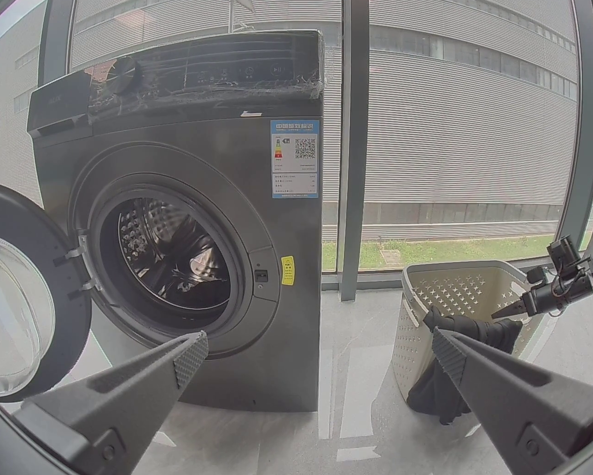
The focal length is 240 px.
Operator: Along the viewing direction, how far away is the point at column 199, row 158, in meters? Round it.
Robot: Roughly 0.33 meters from the viewpoint.
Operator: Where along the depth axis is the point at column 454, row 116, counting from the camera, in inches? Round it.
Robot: Roughly 32 inches from the viewpoint.
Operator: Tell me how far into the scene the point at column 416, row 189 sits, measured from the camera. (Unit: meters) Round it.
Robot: 0.96 meters or so.
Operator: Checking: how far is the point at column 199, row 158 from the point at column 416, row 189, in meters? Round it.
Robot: Straight line: 0.93 meters.
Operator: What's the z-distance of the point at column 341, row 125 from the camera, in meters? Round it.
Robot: 0.84 meters or so.
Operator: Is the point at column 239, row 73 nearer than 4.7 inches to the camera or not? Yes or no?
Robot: No.
